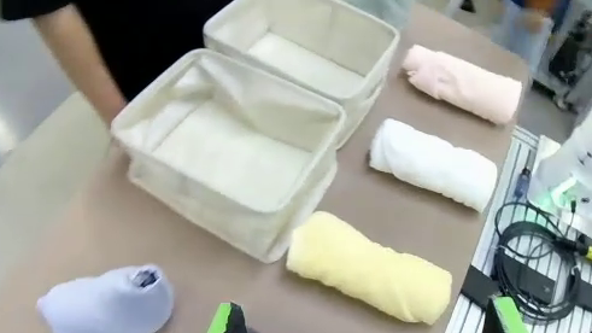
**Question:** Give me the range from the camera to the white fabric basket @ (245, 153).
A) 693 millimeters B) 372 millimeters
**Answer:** A)

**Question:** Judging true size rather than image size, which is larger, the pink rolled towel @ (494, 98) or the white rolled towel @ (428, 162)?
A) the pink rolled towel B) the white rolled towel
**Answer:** A)

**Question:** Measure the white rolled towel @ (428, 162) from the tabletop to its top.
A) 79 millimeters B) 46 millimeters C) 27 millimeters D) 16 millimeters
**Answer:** A)

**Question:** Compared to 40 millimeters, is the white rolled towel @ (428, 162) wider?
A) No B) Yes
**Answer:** B)

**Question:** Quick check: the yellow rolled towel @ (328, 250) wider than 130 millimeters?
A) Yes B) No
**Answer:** B)

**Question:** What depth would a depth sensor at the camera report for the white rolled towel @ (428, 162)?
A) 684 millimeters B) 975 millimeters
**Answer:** A)

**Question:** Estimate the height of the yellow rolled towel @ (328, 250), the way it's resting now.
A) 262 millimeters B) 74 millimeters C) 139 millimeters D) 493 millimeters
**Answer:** B)

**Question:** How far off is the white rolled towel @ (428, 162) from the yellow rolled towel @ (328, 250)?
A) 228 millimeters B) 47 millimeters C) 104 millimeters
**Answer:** A)

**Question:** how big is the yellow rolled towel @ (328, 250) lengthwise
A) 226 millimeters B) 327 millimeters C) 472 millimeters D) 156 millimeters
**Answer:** A)

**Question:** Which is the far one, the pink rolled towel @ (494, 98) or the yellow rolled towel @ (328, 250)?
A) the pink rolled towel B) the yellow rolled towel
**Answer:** A)

